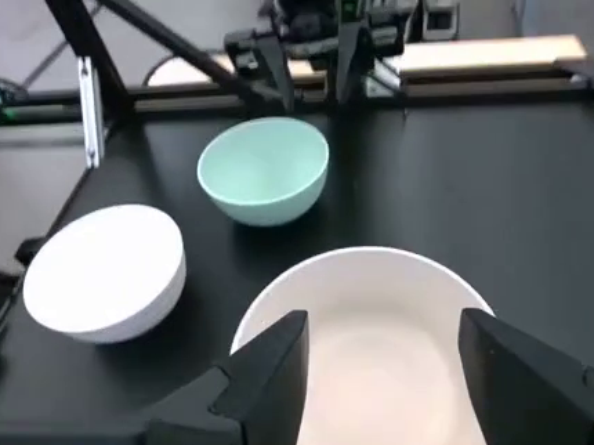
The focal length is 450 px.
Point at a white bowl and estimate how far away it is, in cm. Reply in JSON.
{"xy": [104, 283], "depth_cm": 47.8}
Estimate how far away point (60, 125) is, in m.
0.737
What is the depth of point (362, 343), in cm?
35.0
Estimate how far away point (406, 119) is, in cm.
66.0
